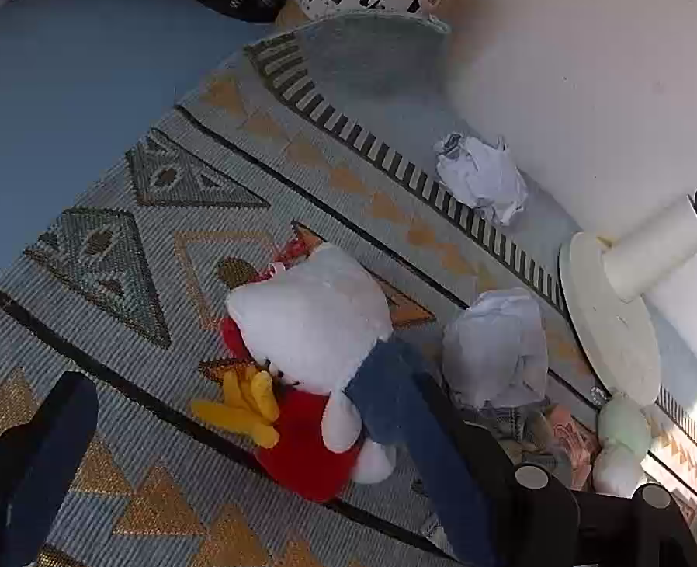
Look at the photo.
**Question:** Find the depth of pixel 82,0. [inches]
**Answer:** 8.6 in

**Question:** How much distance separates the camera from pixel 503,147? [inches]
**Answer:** 11.4 in

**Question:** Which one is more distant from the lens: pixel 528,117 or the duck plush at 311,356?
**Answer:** Pixel 528,117

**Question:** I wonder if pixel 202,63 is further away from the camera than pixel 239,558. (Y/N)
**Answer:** Y

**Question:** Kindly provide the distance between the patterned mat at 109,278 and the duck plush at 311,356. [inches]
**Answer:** 3.0 in

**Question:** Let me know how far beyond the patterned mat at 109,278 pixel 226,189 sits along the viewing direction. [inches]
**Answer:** 2.1 in

